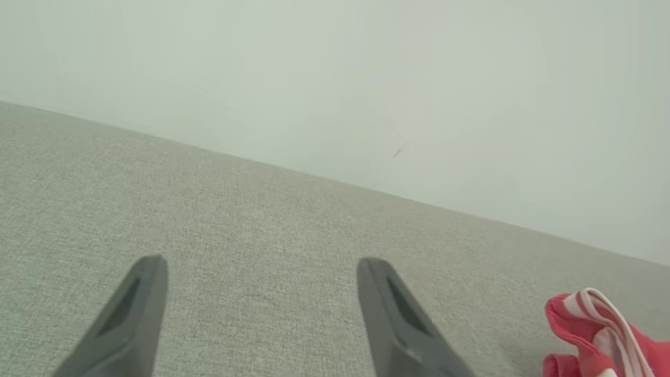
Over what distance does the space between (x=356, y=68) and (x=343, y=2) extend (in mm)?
81

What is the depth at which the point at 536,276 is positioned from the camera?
0.427 m

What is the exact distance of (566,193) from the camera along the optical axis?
0.781 metres

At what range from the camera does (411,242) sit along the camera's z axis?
40.2 centimetres

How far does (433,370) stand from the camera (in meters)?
0.076

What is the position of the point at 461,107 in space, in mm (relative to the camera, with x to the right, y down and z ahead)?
(165, -107, 693)

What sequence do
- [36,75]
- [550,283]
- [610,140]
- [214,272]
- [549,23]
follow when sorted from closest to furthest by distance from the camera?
[214,272] < [550,283] < [36,75] < [549,23] < [610,140]

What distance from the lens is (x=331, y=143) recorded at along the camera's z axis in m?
0.681

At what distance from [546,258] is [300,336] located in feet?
1.016

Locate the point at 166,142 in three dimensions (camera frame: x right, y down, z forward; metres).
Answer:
(-0.161, -0.045, 0.446)

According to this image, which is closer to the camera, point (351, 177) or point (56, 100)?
point (56, 100)

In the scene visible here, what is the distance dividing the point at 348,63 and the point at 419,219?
0.883 feet

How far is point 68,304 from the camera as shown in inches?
8.60

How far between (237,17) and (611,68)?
19.35 inches

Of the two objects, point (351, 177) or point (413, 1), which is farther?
point (351, 177)

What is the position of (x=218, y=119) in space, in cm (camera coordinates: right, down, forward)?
(-15.5, -9.3, 63.8)

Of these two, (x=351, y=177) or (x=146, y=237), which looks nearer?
(x=146, y=237)

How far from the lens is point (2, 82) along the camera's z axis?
56.4 centimetres

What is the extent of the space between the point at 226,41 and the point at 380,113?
0.734ft

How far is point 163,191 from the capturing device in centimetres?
34.2

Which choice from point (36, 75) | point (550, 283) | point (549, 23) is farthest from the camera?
point (549, 23)

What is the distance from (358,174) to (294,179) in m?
0.271

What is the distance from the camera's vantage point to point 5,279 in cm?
21.8
